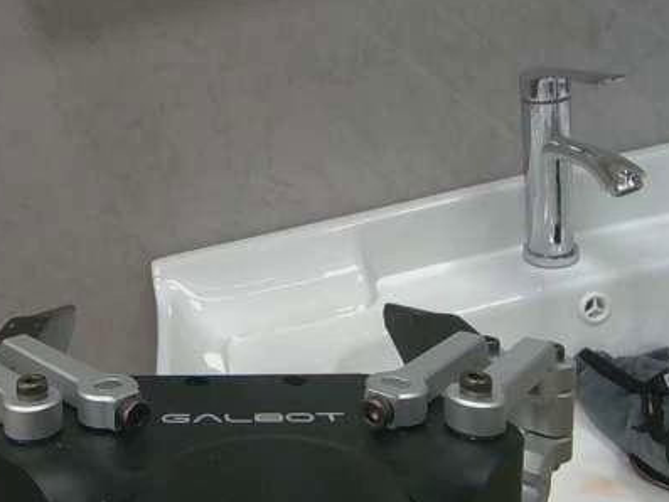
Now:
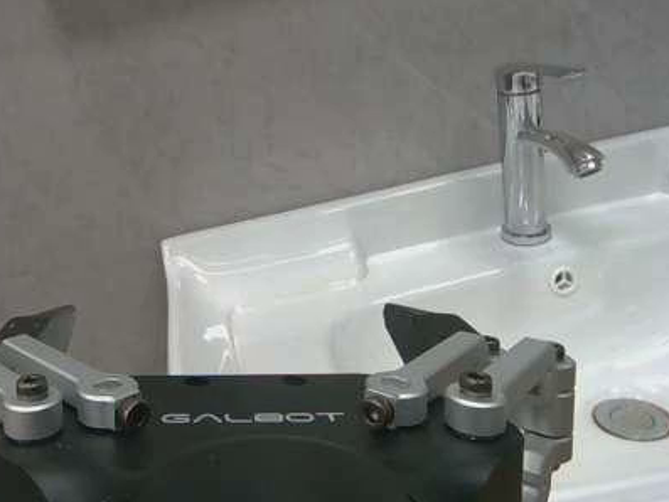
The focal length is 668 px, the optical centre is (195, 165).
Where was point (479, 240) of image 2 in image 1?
[499, 260]
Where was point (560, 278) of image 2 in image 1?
[590, 305]
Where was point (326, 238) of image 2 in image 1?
[331, 259]
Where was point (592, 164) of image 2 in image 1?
[630, 180]
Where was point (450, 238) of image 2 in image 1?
[467, 258]
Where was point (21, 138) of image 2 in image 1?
out of view
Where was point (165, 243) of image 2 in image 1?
[156, 265]
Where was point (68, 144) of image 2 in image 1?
[49, 155]
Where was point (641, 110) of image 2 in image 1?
out of view
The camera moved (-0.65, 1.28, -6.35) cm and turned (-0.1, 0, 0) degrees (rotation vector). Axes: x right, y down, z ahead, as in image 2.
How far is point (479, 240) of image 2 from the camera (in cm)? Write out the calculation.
In image 1: (499, 260)
Lens distortion: small
With the camera's turn undone = (499, 260) rotated by (0.1, 0, 0) degrees = (499, 259)
Shift in x = 499 − 479 = 20 px
Pixels from centre = 499 − 195 = 304 px
Depth = (focal length × move right − pixels from centre × move ahead) ÷ shift = (668 × (-0.65) − 304 × (-6.35)) ÷ 20 = (-434.2 − (-1930.4)) ÷ 20 = 1496.2 ÷ 20 = 74.8 cm
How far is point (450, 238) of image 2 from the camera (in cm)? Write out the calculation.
In image 1: (467, 258)
Lens distortion: small
With the camera's turn undone = (467, 258) rotated by (0.1, 0, 0) degrees = (467, 257)
Shift in y = 257 − 238 = 19 px
Pixels from centre = 257 − 165 = 92 px
Depth = (focal length × move down − pixels from centre × move ahead) ÷ shift = (668 × 1.28 − 92 × (-6.35)) ÷ 19 = (855.04 − (-584.2)) ÷ 19 = 1439.24 ÷ 19 = 75.7 cm
